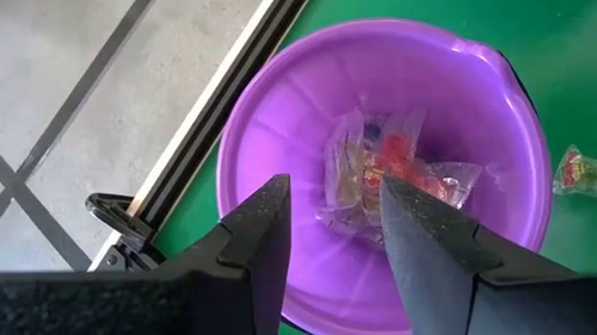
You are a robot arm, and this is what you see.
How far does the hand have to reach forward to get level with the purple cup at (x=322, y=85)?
roughly 15.2cm
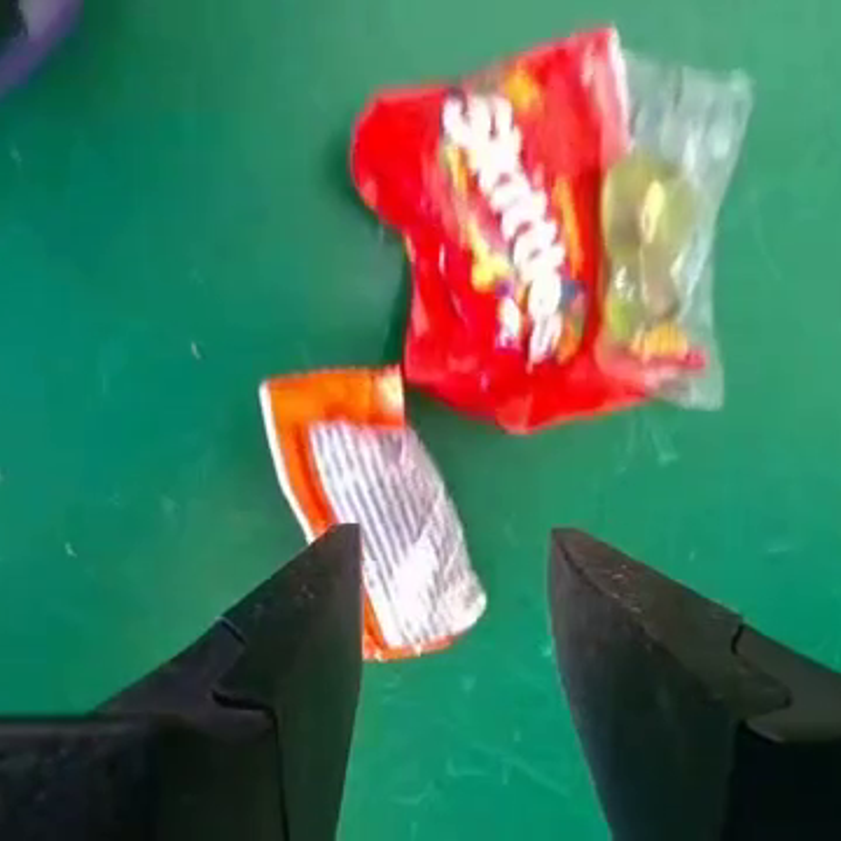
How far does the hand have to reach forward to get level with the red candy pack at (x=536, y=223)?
roughly 7.0cm
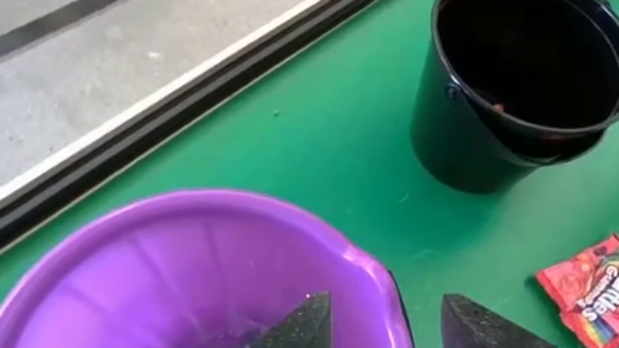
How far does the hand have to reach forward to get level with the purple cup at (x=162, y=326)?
roughly 13.9cm
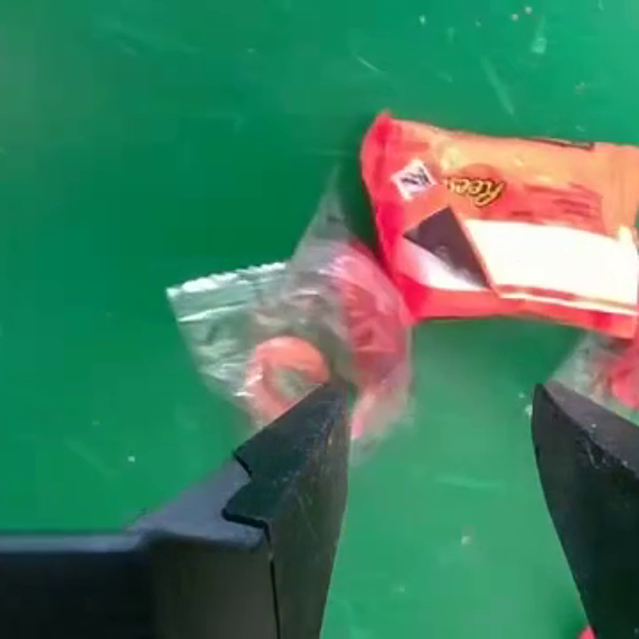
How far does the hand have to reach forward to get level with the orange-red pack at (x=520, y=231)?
roughly 4.8cm
